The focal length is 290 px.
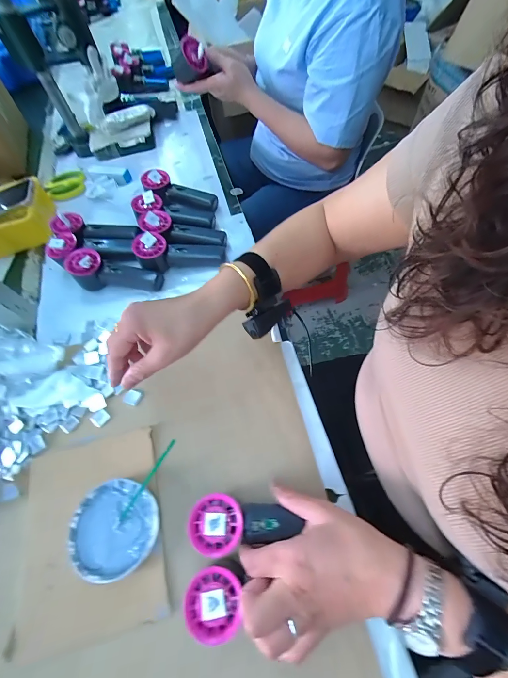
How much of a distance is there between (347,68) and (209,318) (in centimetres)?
53.3

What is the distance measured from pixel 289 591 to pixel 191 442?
7.81 inches

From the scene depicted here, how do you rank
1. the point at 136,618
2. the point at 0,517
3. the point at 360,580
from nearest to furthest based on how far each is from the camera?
1. the point at 360,580
2. the point at 136,618
3. the point at 0,517

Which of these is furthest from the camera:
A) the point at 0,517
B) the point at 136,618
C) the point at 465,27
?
the point at 465,27

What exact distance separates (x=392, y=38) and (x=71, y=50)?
61.9 centimetres

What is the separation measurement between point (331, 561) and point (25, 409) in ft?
1.416

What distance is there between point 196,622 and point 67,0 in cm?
98.7

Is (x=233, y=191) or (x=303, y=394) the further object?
(x=233, y=191)

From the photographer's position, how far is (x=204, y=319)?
1.048ft

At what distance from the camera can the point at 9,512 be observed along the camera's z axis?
37.0 cm

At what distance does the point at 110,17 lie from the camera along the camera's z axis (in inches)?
49.90

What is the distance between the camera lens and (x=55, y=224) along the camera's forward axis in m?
0.533

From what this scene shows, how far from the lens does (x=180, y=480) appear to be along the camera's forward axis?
0.367m

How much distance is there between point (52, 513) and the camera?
14.47 inches

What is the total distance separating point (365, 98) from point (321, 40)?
12.2 cm

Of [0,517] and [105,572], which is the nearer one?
[105,572]

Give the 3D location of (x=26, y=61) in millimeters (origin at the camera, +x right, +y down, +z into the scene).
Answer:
(-467, -568, 597)

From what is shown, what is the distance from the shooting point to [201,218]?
563 mm

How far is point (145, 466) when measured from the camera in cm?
38.7

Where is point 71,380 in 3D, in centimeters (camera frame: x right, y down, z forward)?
(-27.6, 6.2, 43.8)

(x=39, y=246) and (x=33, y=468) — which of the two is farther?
(x=39, y=246)

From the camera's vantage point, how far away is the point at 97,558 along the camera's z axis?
0.332m

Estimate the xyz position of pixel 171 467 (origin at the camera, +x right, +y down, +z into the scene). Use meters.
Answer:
(-0.106, 0.165, 0.374)
